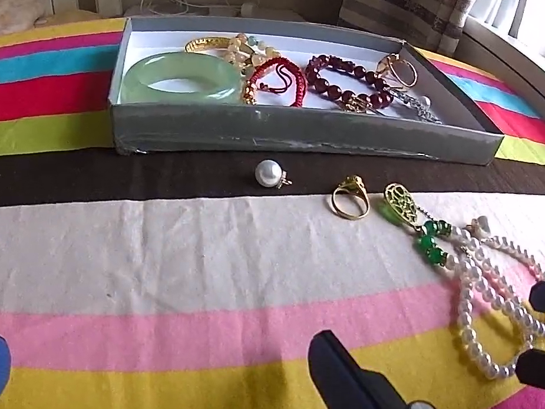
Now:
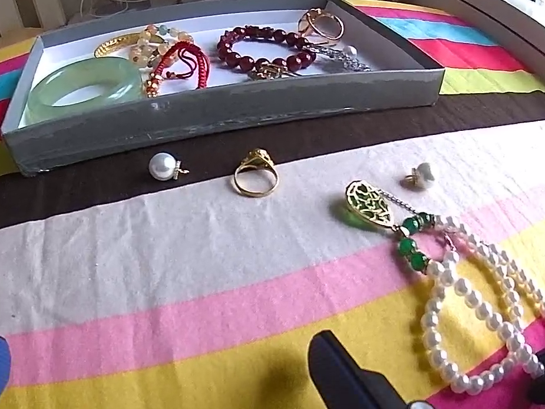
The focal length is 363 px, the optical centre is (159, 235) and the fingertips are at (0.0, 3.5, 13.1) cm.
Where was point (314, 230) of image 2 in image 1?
[397, 259]
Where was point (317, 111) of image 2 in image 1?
[398, 151]
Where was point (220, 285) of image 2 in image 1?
[322, 295]
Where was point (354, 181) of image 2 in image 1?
[428, 221]
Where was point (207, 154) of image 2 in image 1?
[303, 170]
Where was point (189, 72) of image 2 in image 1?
[282, 88]
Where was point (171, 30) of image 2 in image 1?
[259, 43]
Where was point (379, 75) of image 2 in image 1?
[452, 130]
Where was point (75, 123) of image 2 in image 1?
[185, 112]
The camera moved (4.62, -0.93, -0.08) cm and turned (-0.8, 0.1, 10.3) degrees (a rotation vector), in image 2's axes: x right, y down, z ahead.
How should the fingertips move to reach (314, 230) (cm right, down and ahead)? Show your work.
Match in image 1: (397, 259)
Lens distortion: too large to triangulate
Estimated depth ≈ 14.7 cm
Right of the camera ≈ 6.7 cm
Down from the camera ≈ -0.2 cm
From the fingertips = (right, down, depth) − fingertips = (6.7, -0.2, 14.7) − (0.0, 3.5, 13.1) = (6.7, -3.7, 1.6) cm
Between the fingers? no
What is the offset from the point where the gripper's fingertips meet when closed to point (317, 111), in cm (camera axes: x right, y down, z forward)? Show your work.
Match in image 1: (398, 151)
Lens distortion: too large to triangulate
Estimated depth ≈ 18.9 cm
Right of the camera ≈ 9.2 cm
Down from the camera ≈ -7.3 cm
From the fingertips = (right, down, depth) − fingertips = (9.2, -7.3, 18.9) − (0.0, 3.5, 13.1) = (9.2, -10.8, 5.8) cm
Between the fingers? no
